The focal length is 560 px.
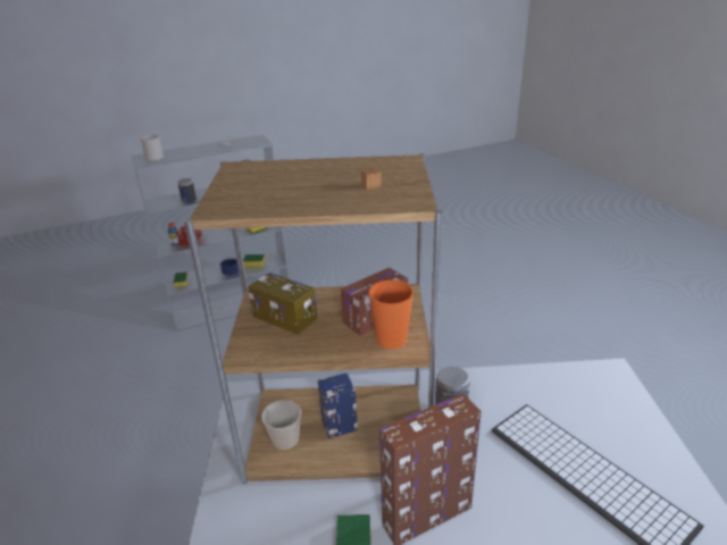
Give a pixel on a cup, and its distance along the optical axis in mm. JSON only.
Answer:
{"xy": [281, 419], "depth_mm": 1340}

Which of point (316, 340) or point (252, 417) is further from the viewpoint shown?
point (252, 417)

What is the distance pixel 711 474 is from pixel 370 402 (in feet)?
4.681

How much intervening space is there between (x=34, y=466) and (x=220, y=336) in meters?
0.959

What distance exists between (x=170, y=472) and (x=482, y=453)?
52.40 inches

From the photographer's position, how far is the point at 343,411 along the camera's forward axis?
1.296 metres

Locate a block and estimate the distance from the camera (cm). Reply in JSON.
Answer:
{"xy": [370, 178], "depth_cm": 99.7}

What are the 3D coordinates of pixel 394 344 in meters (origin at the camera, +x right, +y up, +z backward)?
(0.062, -0.142, -1.104)

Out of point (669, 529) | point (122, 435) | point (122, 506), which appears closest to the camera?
point (669, 529)

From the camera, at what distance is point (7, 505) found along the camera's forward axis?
6.587ft

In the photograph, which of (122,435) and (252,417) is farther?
(122,435)

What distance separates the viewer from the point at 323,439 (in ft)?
4.341

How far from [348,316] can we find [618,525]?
0.679 metres

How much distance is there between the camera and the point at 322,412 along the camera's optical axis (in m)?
1.340

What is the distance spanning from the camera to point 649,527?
110.5cm

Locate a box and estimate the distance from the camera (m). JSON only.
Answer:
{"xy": [283, 302], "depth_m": 1.136}

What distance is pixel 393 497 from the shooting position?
1.030 meters

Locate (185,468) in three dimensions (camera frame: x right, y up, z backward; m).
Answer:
(-0.673, -0.742, -2.123)

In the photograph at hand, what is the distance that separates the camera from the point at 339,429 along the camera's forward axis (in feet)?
4.331

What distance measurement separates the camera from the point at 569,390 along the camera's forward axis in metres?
1.460
